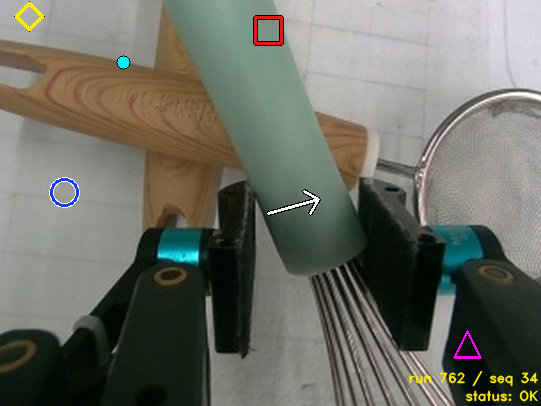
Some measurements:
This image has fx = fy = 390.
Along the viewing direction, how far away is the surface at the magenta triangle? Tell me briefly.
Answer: Roughly 0.067 meters from the viewpoint.
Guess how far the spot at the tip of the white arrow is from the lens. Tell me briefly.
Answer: The camera is 0.087 meters from the spot at the tip of the white arrow.
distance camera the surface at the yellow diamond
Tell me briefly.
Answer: Roughly 0.135 meters from the viewpoint.
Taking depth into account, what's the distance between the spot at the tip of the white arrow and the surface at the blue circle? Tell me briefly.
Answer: roughly 0.092 meters
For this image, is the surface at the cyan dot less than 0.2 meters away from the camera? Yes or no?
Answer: Yes.
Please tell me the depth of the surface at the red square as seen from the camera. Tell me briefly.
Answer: Close to 0.079 meters.
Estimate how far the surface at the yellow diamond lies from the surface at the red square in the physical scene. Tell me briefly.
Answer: I'd say 0.107 meters.
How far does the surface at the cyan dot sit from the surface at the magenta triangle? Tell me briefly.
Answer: ~0.105 meters
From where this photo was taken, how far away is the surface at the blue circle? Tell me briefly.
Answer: Close to 0.131 meters.
